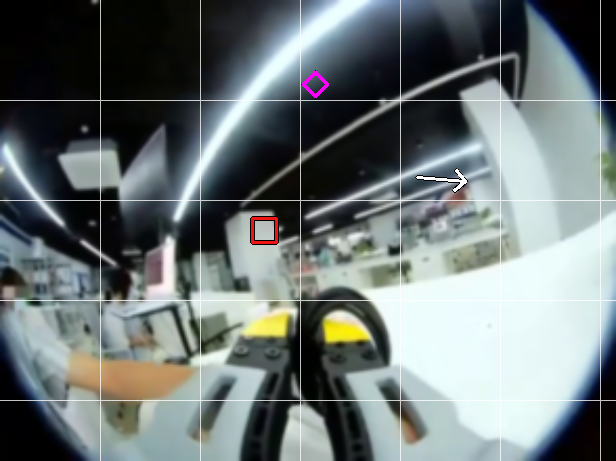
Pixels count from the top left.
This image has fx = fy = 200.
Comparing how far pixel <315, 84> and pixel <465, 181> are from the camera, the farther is pixel <465, 181>.
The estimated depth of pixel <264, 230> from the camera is 4.9 m.
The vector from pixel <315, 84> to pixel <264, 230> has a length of 3.6 m.
